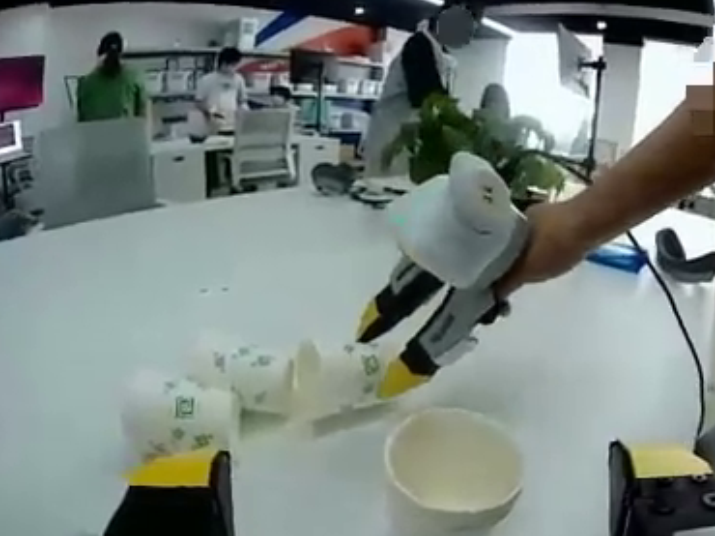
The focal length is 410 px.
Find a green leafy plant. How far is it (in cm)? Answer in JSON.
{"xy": [443, 130], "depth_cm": 79.8}
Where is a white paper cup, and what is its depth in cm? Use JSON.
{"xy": [453, 463], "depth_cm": 20.0}
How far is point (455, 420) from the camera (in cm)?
20.2
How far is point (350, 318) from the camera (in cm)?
51.9
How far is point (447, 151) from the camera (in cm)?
80.9
